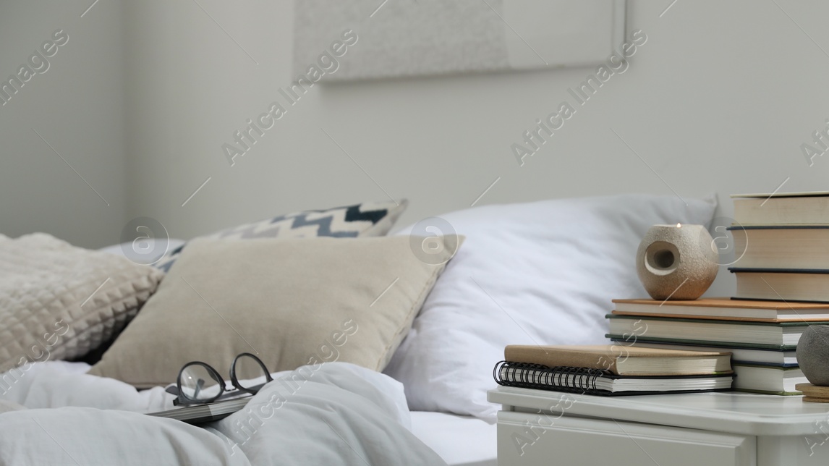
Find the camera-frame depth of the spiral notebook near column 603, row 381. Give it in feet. around 5.6 feet
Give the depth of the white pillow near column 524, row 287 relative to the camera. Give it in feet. around 7.2 feet
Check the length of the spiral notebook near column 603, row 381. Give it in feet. around 0.7 feet
